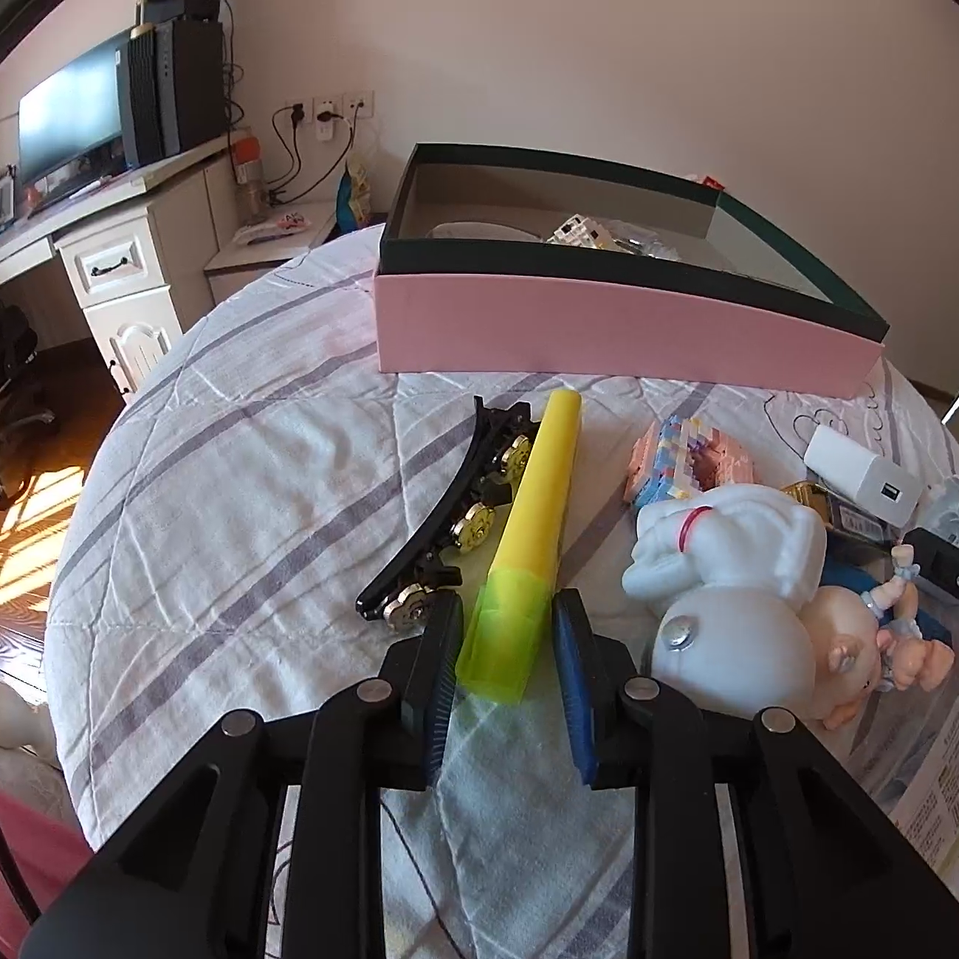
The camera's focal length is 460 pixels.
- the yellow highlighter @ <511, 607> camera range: 4 in
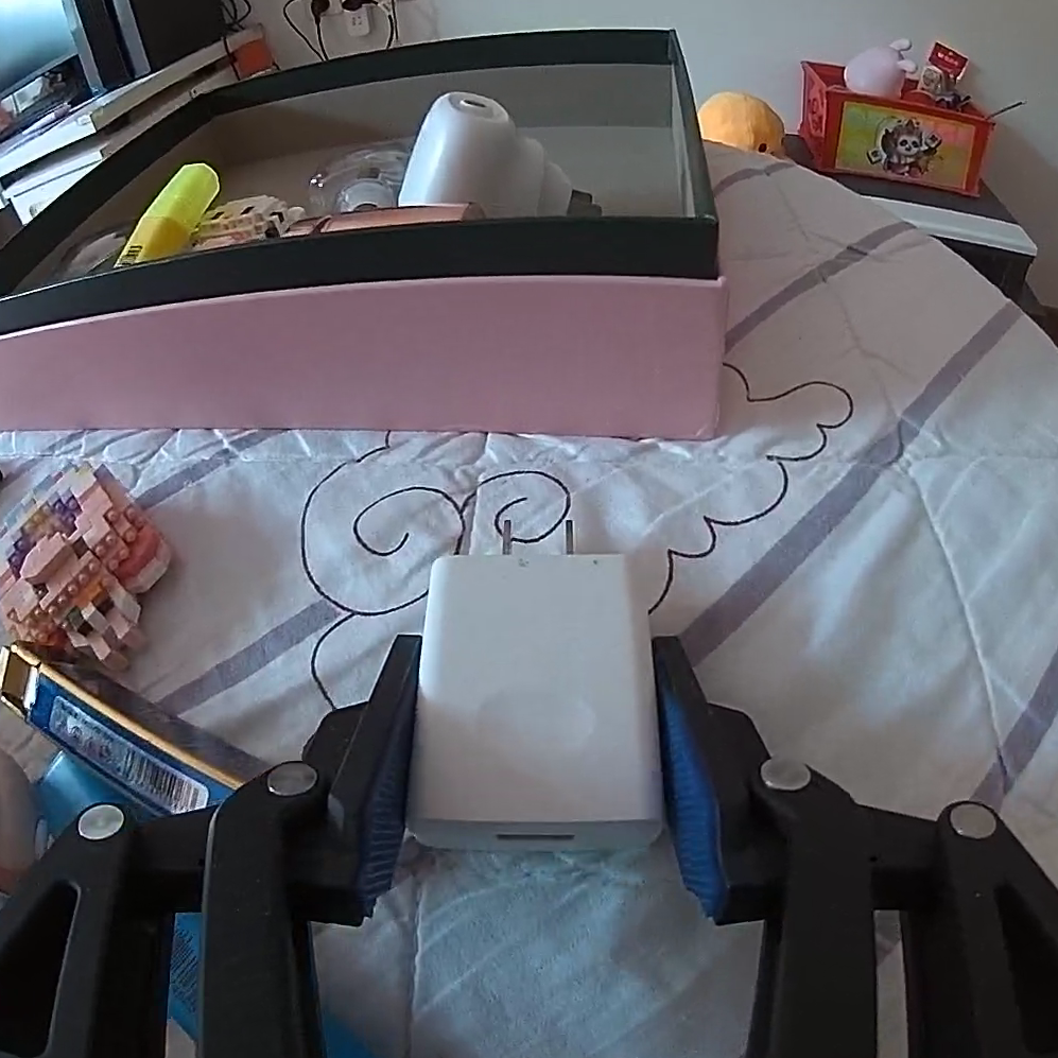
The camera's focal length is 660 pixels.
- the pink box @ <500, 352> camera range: 6 in
